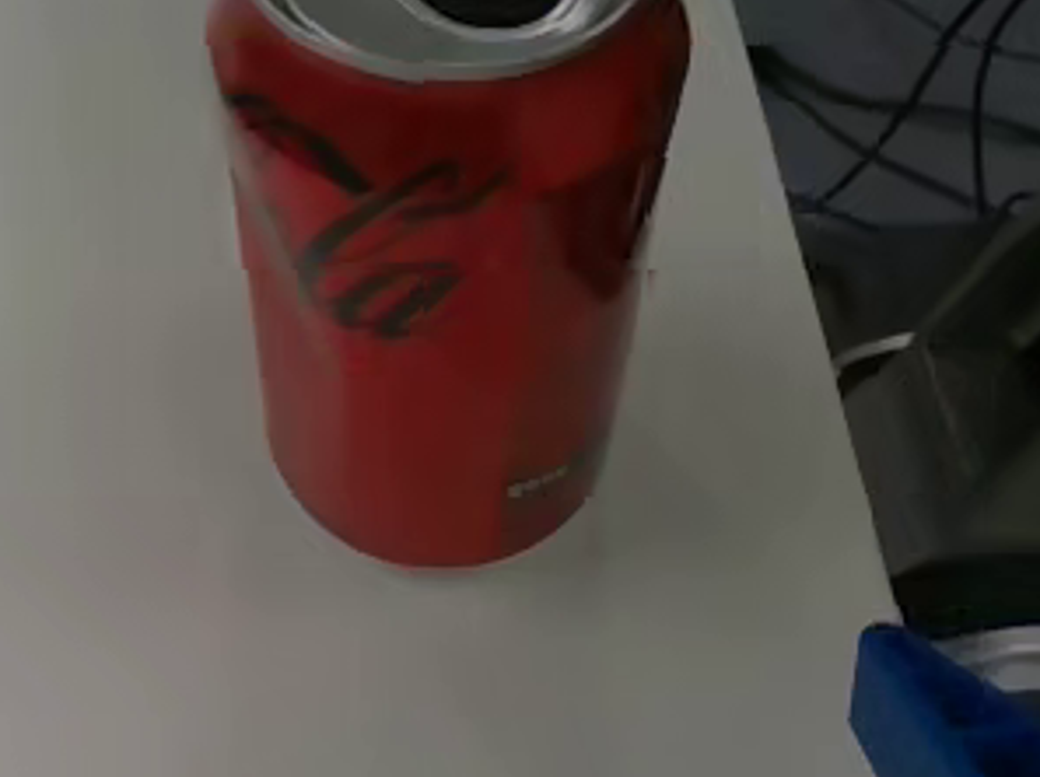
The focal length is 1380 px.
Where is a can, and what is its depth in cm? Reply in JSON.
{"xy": [453, 110], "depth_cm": 16.5}
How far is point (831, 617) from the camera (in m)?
0.249
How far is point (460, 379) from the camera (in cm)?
20.0
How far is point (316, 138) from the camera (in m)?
0.171
